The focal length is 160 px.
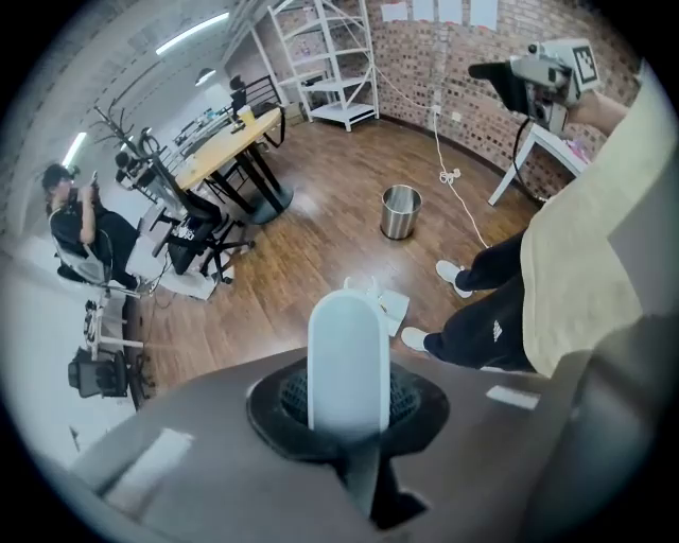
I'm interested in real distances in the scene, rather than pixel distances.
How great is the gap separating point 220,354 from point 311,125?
10.561ft

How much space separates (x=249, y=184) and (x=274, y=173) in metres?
0.346

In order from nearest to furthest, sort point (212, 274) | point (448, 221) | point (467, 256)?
point (467, 256) < point (448, 221) < point (212, 274)

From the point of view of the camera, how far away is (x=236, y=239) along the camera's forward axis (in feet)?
4.622

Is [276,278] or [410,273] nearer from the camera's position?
[410,273]

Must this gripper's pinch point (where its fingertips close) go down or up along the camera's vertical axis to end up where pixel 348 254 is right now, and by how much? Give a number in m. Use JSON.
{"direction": "up", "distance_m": 0.137}

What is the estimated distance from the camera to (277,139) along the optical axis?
7.033ft

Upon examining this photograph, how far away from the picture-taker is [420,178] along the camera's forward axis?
49.95 inches

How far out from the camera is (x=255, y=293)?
45.18 inches

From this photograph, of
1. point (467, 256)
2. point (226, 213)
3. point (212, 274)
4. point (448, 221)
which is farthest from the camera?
point (226, 213)

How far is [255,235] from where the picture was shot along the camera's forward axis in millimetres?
1367

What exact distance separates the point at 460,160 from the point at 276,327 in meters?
2.331

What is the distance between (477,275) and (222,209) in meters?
2.469

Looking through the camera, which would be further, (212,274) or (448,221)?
(212,274)

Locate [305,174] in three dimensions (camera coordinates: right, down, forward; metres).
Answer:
(-0.386, -0.981, 1.562)

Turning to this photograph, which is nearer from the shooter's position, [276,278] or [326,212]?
[276,278]

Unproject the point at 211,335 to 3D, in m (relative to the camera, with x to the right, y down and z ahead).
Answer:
(-1.099, 0.597, 1.080)

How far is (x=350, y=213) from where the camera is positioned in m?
1.250

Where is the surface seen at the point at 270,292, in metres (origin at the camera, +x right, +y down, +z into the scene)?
(-0.528, 0.197, 1.126)

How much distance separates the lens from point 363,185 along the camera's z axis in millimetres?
1347

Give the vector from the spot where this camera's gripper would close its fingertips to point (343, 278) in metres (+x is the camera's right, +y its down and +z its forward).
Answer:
(0.007, 0.031, 0.956)

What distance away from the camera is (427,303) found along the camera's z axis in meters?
0.905

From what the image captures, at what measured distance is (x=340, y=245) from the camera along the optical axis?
1162 millimetres

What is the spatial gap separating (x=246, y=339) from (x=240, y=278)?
1.682 feet

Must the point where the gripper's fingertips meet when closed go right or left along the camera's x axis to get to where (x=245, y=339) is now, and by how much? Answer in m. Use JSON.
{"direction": "left", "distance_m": 0.712}

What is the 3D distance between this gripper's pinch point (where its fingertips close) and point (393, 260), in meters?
1.002

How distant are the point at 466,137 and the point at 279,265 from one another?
227.4cm
